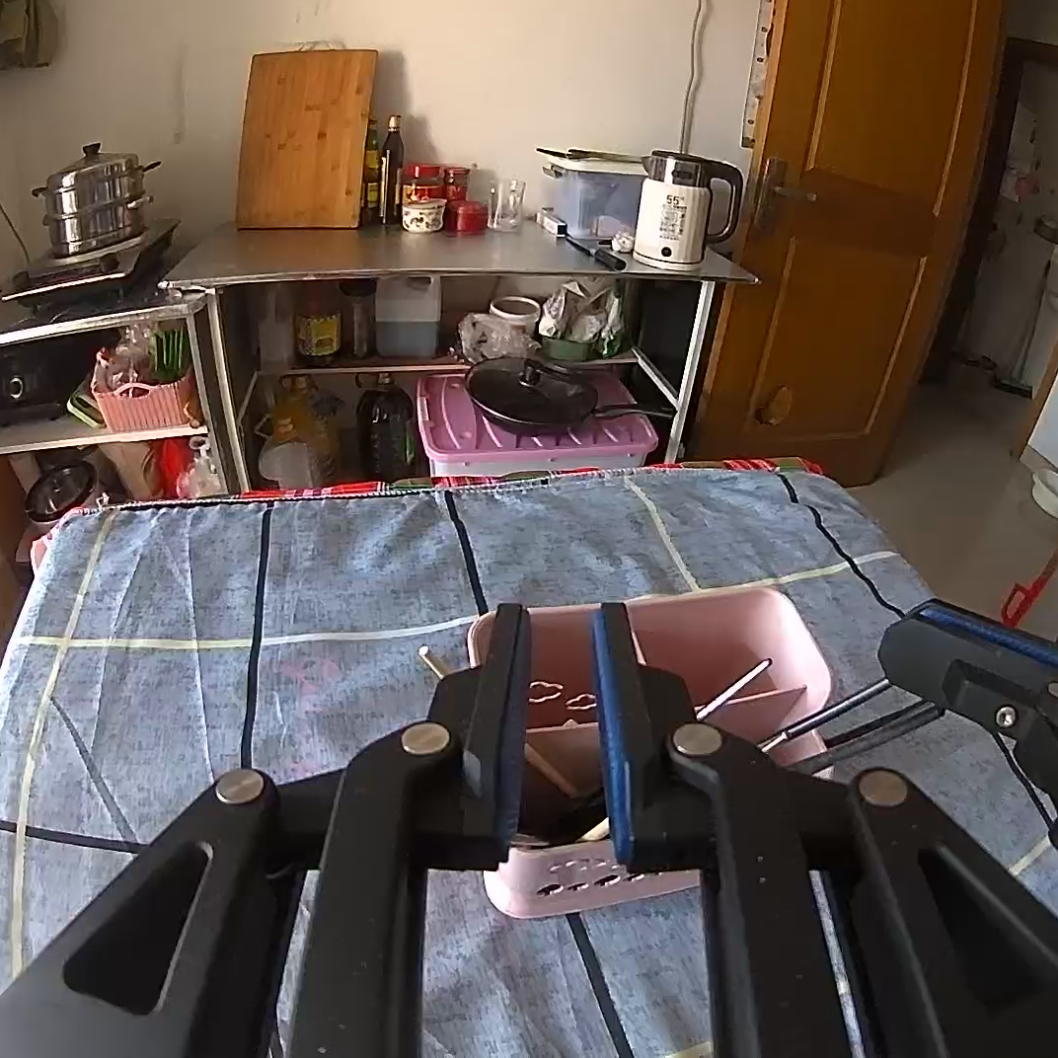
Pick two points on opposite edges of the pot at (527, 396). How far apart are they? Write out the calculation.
Actual size ≈ 50.4 cm
Edge pixels: (466, 390), (672, 413)
Apparent size = sqrt((672 - 466)^2 + (413 - 390)^2) = 207 px
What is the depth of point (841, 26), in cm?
102.7
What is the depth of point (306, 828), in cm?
6.2
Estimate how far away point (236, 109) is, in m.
1.112
